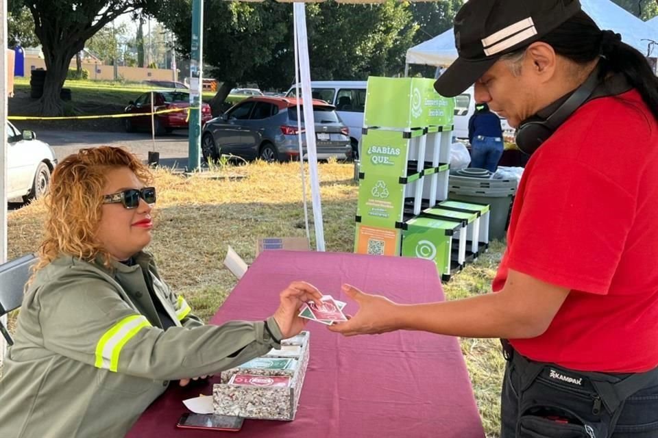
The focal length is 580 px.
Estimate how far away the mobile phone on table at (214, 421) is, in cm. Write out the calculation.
Edge pixels: (178, 420), (243, 424)
Physical span ≈ 17.6 cm
Span in the image = √((243 − 178)² + (424 − 420)²) = 65 px
Distance from the camera = focal length × physical span ÷ span in the image = 580 × 17.6 ÷ 65 = 157.0 cm
